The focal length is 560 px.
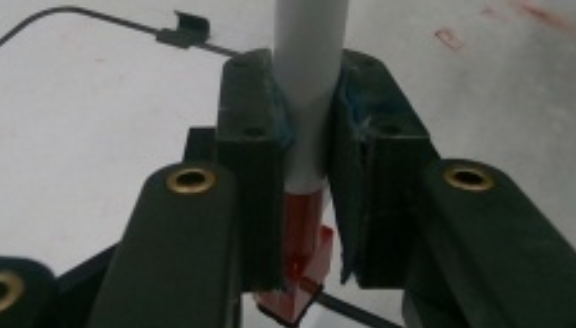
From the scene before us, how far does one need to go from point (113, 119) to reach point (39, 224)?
0.158ft

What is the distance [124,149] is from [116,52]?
56 millimetres

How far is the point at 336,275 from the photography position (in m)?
0.164

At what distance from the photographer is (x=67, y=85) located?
0.216 meters

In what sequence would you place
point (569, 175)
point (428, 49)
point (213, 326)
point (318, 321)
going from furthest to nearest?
1. point (428, 49)
2. point (569, 175)
3. point (318, 321)
4. point (213, 326)

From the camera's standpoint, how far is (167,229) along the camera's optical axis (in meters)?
0.064

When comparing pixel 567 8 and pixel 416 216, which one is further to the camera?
pixel 567 8

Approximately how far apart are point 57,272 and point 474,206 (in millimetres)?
135

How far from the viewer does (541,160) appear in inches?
7.49

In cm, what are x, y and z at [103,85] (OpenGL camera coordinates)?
(-7.3, 3.1, -21.5)

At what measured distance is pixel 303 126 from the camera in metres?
0.094

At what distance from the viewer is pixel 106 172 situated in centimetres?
18.7

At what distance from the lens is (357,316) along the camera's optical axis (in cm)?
15.1

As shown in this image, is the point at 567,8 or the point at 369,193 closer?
the point at 369,193

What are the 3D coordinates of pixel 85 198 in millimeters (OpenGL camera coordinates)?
(-66, -11, -180)

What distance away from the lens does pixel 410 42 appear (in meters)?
0.234

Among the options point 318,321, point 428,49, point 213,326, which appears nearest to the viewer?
point 213,326

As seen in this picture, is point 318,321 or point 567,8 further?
point 567,8

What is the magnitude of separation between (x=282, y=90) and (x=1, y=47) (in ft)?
0.636

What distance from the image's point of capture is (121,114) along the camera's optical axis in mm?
205

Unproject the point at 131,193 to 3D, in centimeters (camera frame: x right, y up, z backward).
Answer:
(-5.1, -0.9, -18.1)

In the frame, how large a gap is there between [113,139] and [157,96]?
2.5 centimetres
